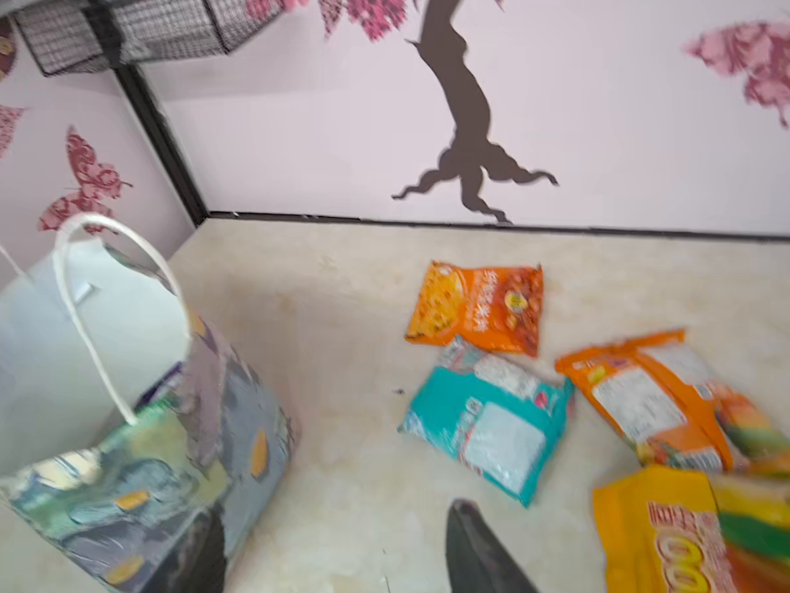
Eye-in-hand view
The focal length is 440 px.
Looking at the image, does the teal packet seen at x=488, y=414 sit to the right of the end effector? yes
In a straight line, how far is the yellow packet seen at x=781, y=586 from the fingertips, in centimetres? 34.8 centimetres
Report the depth value at the teal packet seen at x=488, y=414. (in centimetres) 42.3 centimetres
